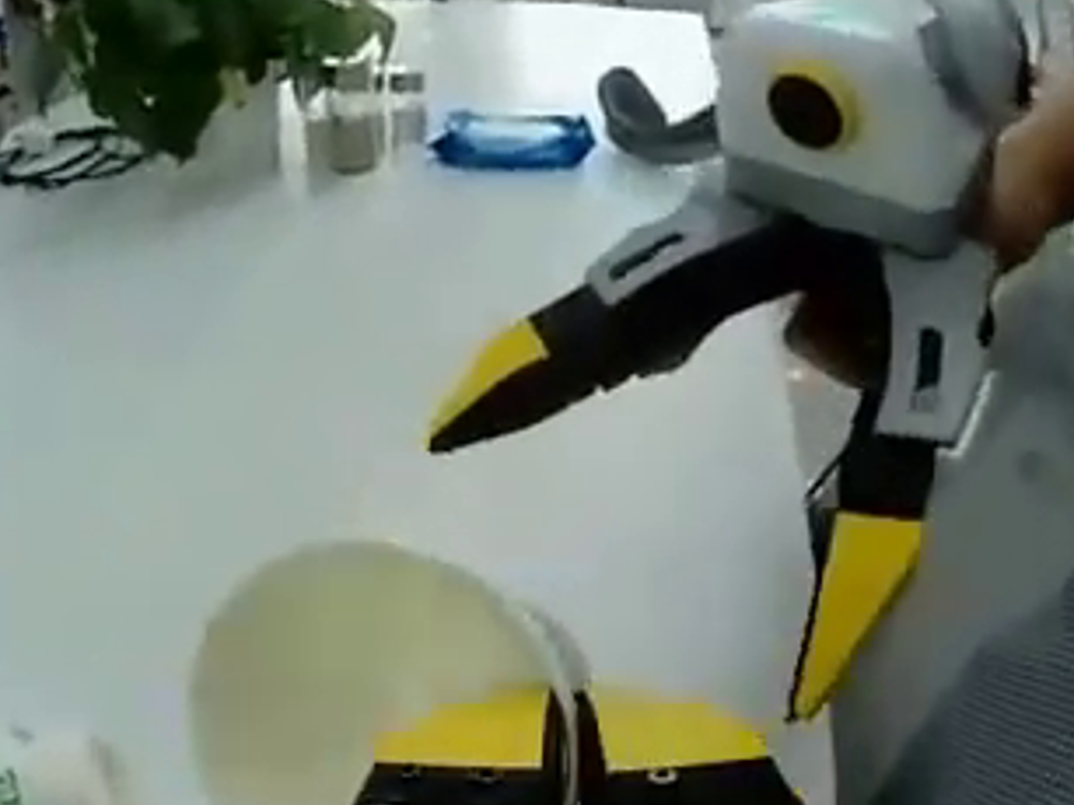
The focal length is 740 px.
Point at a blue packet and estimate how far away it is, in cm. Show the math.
Location: (516, 141)
Opposite edges: (432, 140), (592, 140)
Size in the image = 592 - 432 = 160 px
Physical size ≈ 18.0 cm
Distance from the camera = focal length * physical size / size in the image = 740 * 18.0 / 160 = 83.2 cm
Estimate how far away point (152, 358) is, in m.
0.489
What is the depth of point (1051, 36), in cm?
253.8
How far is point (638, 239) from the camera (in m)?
0.247
